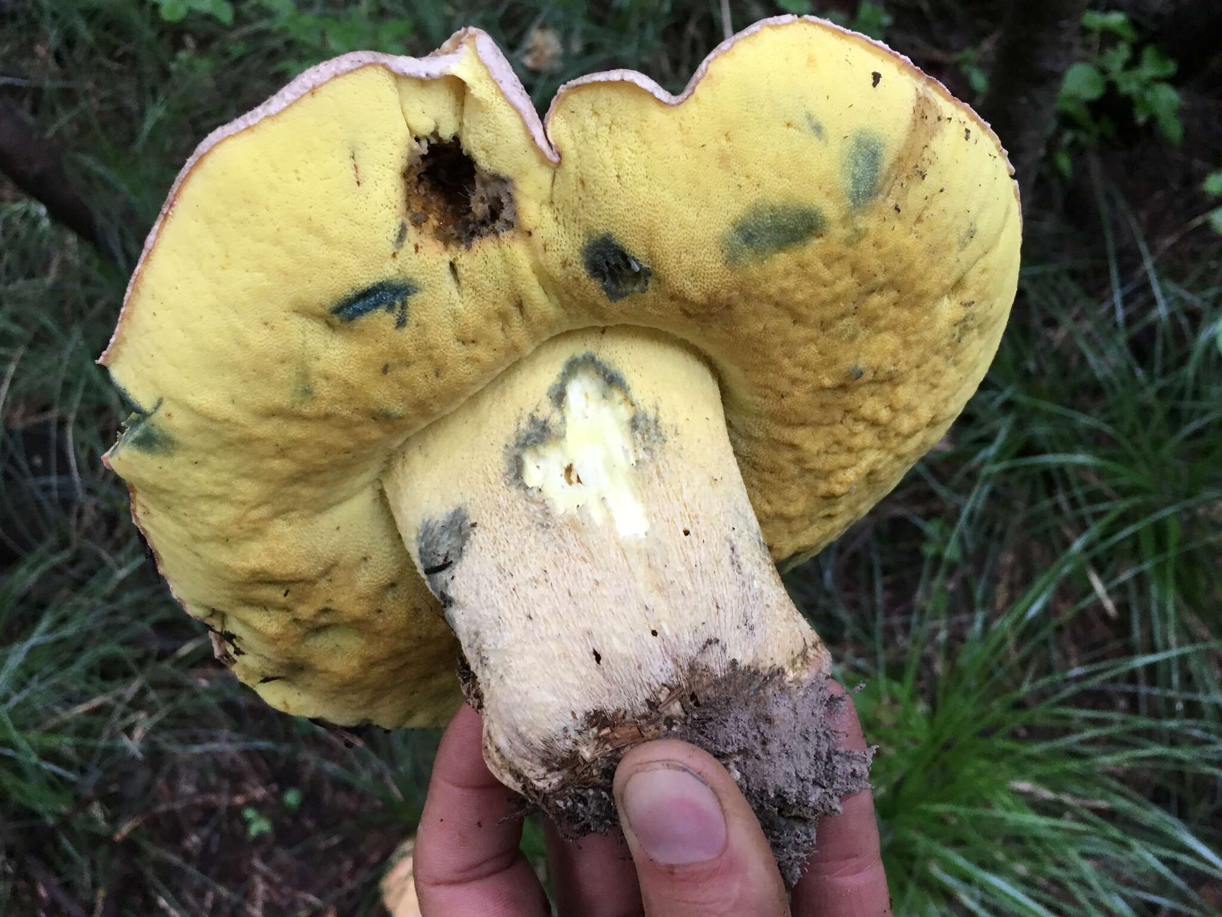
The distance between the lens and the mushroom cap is 14.1 cm.
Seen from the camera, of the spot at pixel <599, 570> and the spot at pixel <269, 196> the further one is the spot at pixel <599, 570>.
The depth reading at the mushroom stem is 15.8 cm.
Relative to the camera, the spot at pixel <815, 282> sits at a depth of 15.0 cm.
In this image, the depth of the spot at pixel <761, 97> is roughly 13.3 cm.
